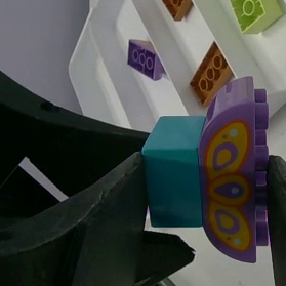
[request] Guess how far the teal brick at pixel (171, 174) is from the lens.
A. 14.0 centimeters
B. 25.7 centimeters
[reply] A
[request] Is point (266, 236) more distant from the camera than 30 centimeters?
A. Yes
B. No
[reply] B
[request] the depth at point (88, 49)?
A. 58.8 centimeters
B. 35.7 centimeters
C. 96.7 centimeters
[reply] A
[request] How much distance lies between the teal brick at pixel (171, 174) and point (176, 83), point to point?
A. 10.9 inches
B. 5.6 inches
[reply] A
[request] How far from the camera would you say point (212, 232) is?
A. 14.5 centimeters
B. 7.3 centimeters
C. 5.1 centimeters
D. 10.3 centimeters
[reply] A
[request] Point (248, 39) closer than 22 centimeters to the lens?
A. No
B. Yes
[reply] A
